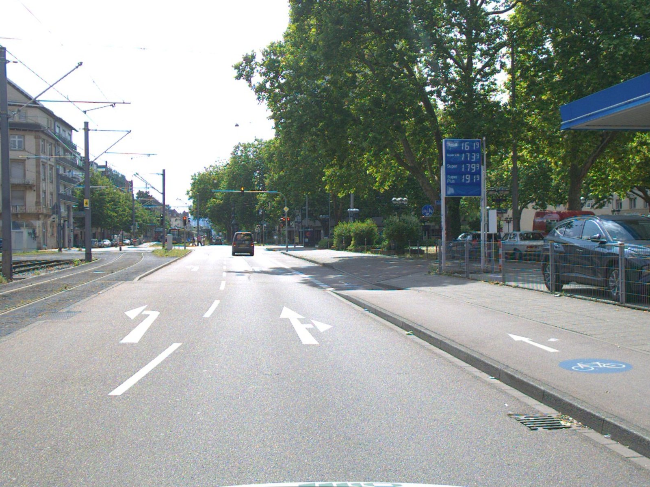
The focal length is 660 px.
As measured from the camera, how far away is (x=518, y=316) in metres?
11.0

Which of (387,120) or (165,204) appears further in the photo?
(165,204)

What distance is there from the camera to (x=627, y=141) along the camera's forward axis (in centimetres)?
4572

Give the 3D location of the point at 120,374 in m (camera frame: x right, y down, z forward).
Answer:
(-2.25, 1.38, 7.22)

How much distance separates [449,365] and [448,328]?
7.06 ft

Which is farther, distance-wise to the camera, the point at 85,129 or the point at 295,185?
the point at 295,185

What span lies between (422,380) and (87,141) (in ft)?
110

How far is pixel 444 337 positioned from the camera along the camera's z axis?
9.36m

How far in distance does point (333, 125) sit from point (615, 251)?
26.1 metres

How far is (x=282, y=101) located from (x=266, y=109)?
10.7 feet

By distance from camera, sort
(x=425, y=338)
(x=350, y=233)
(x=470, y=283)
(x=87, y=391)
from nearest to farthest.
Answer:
1. (x=87, y=391)
2. (x=425, y=338)
3. (x=470, y=283)
4. (x=350, y=233)

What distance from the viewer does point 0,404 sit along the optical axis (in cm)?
586

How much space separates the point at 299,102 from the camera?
40.0m

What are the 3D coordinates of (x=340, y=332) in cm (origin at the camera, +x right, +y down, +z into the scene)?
(25, 138, 1063)

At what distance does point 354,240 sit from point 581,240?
39736 millimetres

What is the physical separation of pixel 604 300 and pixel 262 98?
2760 centimetres

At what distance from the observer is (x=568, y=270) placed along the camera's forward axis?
1371 centimetres

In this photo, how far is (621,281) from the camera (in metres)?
11.9

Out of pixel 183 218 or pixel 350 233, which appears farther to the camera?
pixel 183 218

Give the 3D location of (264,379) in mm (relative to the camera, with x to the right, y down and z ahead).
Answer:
(-658, 1402, 7080)

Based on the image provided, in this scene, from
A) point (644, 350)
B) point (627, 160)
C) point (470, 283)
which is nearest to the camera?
point (644, 350)

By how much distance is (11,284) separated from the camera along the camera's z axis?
2033 cm

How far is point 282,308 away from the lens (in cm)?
1371
